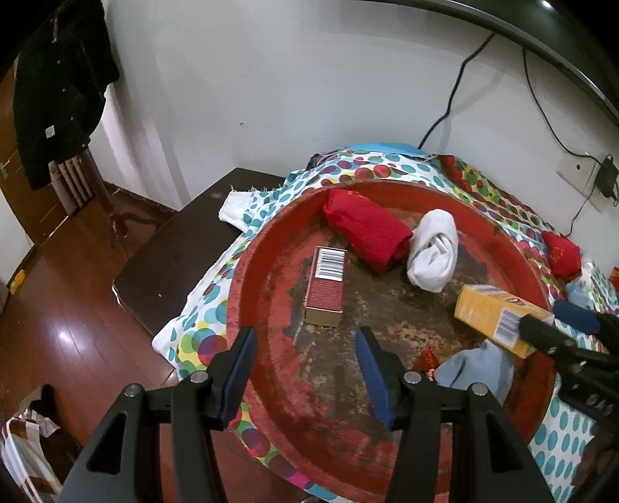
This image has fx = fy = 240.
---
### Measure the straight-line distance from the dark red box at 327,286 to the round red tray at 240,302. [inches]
My estimate is 2.6 inches.

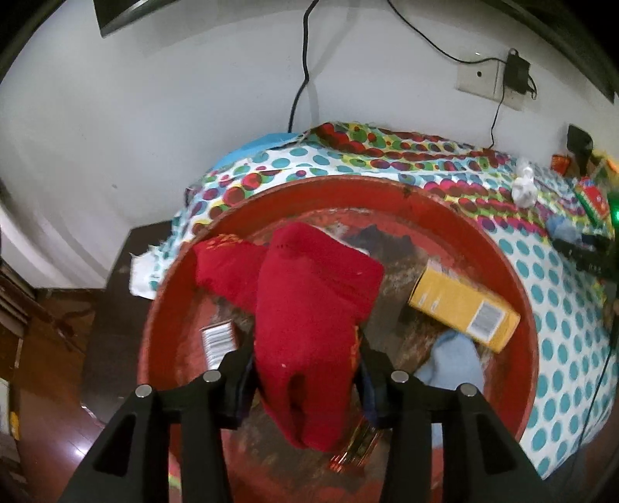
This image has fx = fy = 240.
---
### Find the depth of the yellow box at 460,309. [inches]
Estimated at 5.5 inches.

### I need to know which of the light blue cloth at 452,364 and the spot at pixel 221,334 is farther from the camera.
The spot at pixel 221,334 is deeper.

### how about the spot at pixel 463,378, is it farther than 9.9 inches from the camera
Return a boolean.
false

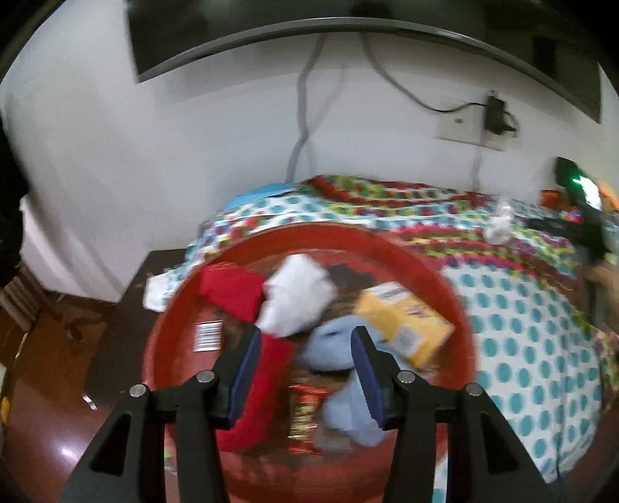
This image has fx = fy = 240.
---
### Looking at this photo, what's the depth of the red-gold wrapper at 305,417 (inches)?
6.5 inches from the camera.

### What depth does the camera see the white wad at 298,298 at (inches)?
Roughly 8.5 inches.

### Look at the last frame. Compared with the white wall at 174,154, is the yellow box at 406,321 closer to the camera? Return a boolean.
true

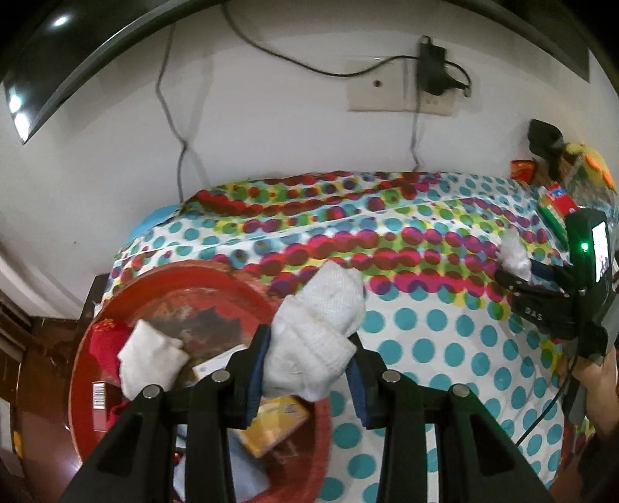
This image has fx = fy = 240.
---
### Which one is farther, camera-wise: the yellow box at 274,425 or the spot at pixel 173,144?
Probably the spot at pixel 173,144.

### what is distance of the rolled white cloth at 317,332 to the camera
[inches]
It's about 3.7 inches away.

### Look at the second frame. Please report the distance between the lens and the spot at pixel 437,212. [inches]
The depth is 8.3 inches.

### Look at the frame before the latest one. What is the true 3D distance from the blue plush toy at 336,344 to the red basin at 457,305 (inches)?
About 5.2 inches apart.

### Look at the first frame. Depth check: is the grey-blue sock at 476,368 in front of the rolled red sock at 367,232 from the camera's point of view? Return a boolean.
true

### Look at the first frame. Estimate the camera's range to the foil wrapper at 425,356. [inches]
Depth: 6.2 inches.

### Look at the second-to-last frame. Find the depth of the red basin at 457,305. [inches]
The depth is 7.8 inches.

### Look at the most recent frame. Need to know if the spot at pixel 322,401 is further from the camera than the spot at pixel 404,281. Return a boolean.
false

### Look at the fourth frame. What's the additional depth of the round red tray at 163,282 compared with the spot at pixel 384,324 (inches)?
Around 1.7 inches, I think.

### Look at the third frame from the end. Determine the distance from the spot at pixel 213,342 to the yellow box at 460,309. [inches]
That's roughly 7.0 inches.

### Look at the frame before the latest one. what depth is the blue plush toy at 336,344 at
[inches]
Maybe 6.8 inches.

